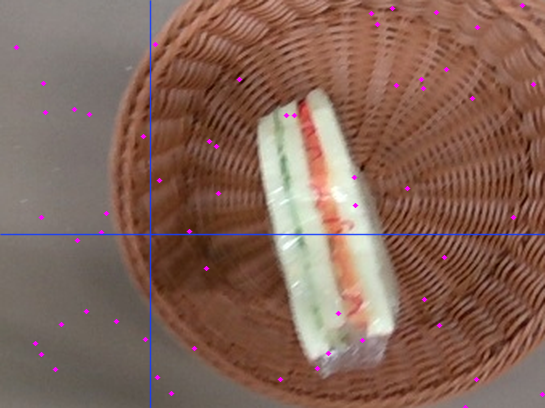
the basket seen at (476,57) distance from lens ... 364 millimetres
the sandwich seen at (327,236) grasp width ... 56 millimetres
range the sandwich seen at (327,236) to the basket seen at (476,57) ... 143 millimetres
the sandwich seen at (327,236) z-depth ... 334 millimetres
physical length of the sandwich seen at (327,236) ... 157 millimetres
